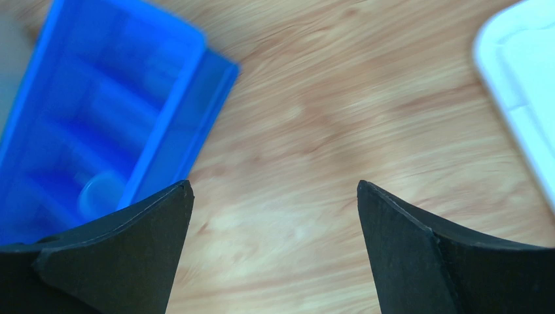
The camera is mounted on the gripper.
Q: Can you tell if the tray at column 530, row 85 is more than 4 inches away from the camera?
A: yes
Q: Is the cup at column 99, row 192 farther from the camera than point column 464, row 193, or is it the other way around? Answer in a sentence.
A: Between the cup at column 99, row 192 and point column 464, row 193, the more distant from the lens is the cup at column 99, row 192.
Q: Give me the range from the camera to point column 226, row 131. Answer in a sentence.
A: The range from the camera to point column 226, row 131 is 13.0 inches.
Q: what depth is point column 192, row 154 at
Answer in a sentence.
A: The distance between the lens and point column 192, row 154 is 13.0 inches.
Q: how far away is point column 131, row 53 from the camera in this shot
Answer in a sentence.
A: The camera depth at point column 131, row 53 is 14.5 inches.
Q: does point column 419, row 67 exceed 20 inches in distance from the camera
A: no
